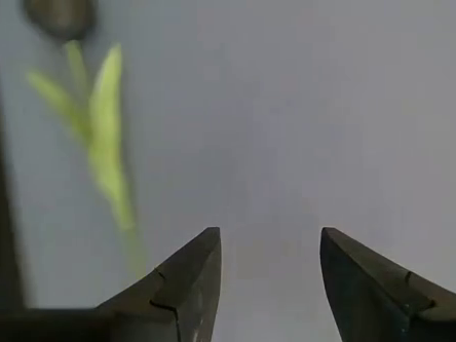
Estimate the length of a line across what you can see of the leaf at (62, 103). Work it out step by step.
True span ≈ 5.4 cm
Opposite edges: (35, 71), (91, 137)
Span in the image = √((91 − 35)² + (137 − 71)²) = 87 px
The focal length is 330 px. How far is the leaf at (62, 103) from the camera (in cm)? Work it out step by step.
Distance = focal length × true span ÷ span in the image = 330 × 5.4 ÷ 87 = 20.5 cm
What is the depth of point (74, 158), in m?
0.210
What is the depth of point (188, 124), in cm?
19.4
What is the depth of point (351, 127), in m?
0.179
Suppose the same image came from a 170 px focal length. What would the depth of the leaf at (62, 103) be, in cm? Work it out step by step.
Distance = focal length × true span ÷ span in the image = 170 × 5.4 ÷ 87 = 10.6 cm
